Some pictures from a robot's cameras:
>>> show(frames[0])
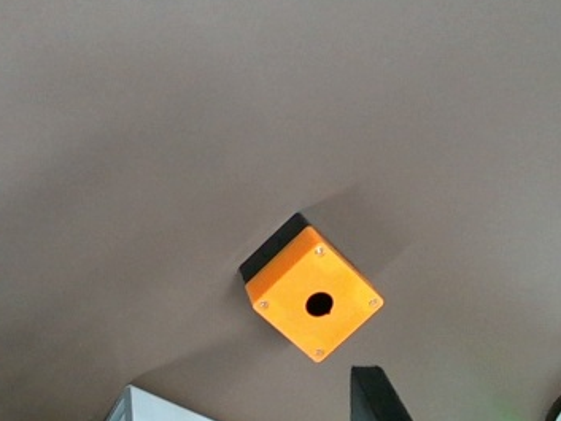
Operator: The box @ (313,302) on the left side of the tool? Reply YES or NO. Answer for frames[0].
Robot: NO
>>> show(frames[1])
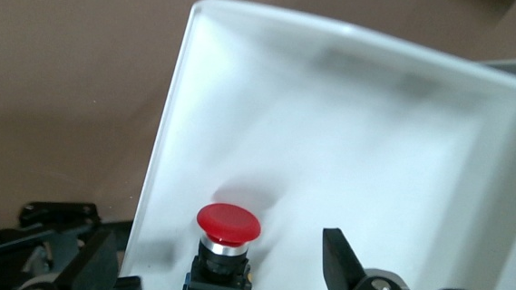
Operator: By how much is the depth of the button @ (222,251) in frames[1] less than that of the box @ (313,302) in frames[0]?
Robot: 0.274 m
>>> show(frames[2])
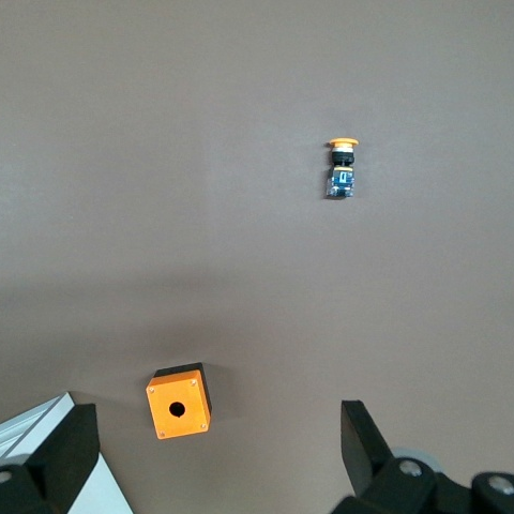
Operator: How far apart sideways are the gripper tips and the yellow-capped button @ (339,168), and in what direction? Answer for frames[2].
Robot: 0.138 m to the right
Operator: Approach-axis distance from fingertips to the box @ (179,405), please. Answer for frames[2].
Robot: 0.391 m
